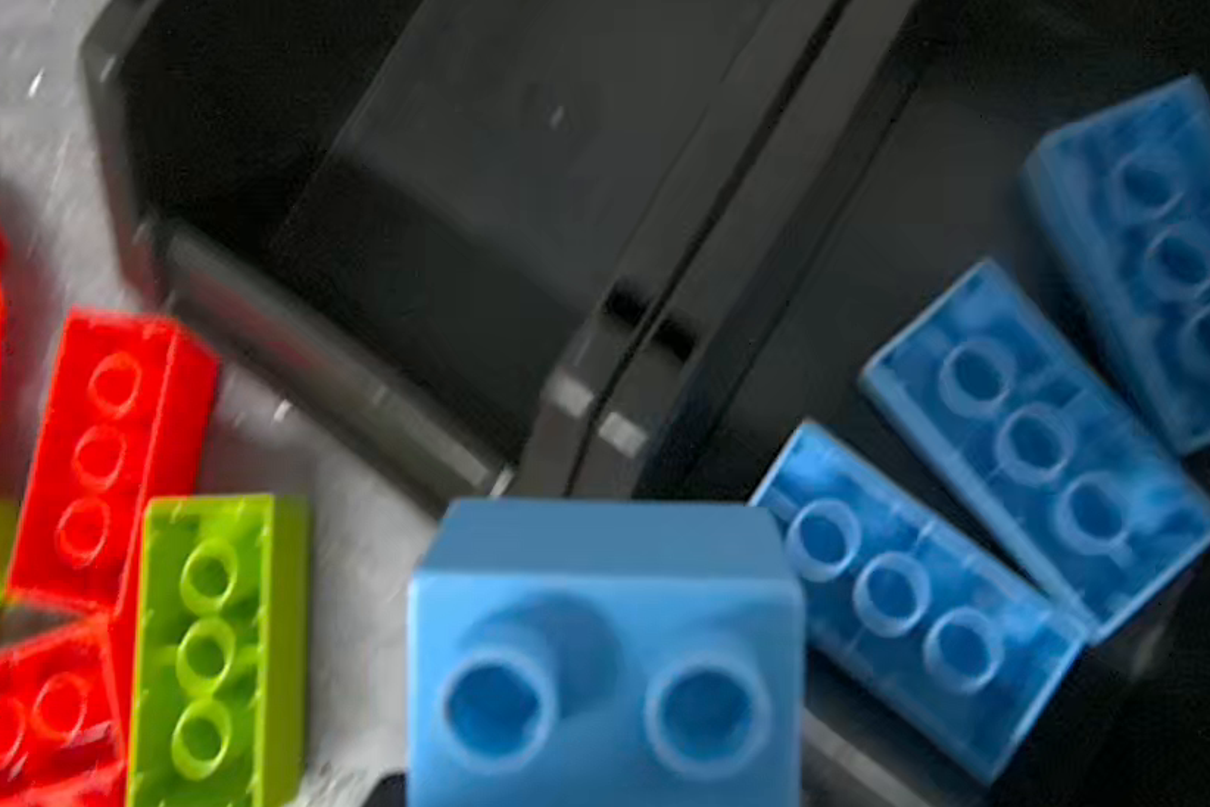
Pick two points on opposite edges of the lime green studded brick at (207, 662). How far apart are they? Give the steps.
Physical span: about 3.7 cm
Endpoints: (137, 660), (304, 666)
Apparent span = sqrt((304 - 137)^2 + (666 - 660)^2) = 167 px
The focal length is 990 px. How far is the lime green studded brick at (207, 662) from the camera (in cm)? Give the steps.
Depth = focal length * physical span / apparent span = 990 * 3.7 / 167 = 21.9 cm
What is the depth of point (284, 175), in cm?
24.7
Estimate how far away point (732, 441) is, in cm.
22.4
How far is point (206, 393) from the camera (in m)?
0.25
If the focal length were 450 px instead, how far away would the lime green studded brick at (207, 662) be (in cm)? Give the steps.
Depth = focal length * physical span / apparent span = 450 * 3.7 / 167 = 10.0 cm
